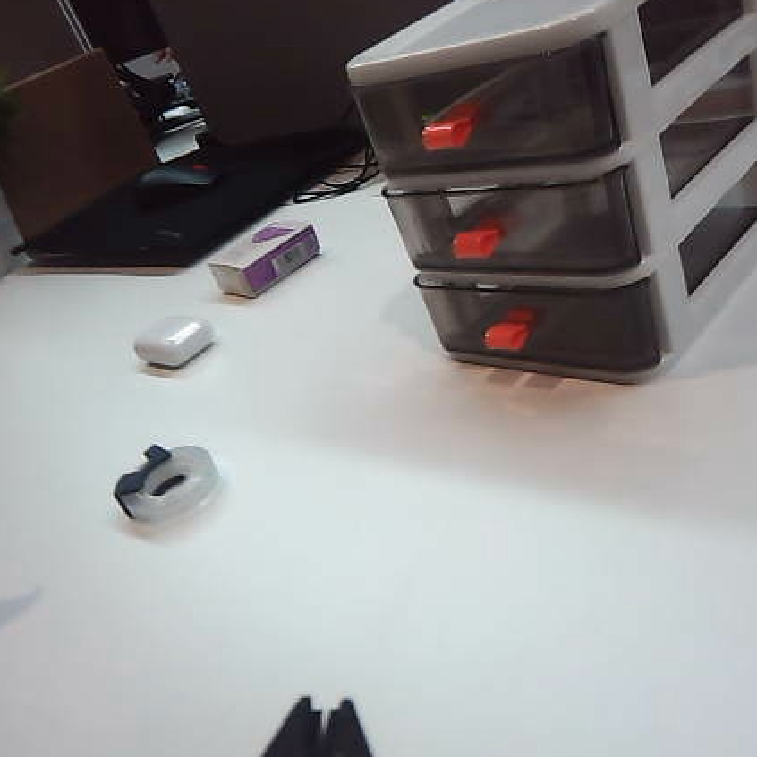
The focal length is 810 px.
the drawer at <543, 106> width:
38 mm
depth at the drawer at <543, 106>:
317 mm
